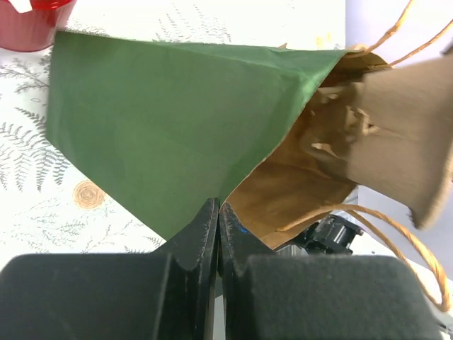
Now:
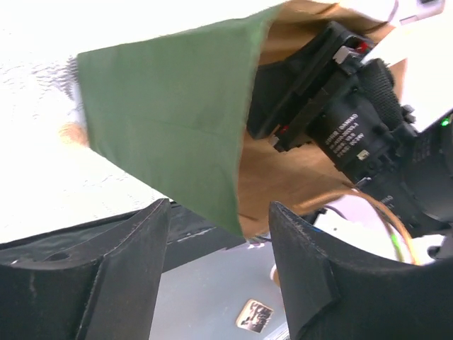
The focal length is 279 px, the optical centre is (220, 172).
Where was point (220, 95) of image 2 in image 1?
moved
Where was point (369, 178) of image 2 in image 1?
moved
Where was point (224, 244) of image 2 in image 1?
hidden
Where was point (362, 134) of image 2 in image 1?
moved
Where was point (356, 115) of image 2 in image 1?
moved
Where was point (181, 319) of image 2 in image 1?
out of view
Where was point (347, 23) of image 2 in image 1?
moved
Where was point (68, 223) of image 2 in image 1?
hidden
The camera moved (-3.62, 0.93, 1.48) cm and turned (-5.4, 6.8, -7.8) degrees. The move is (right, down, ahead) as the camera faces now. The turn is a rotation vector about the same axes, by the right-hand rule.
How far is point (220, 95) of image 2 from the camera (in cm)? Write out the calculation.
In image 1: it moved, so can't triangulate
Depth by eye: about 14.5 cm
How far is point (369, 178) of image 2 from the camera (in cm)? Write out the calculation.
In image 1: it moved, so can't triangulate
Depth by eye: about 19.2 cm
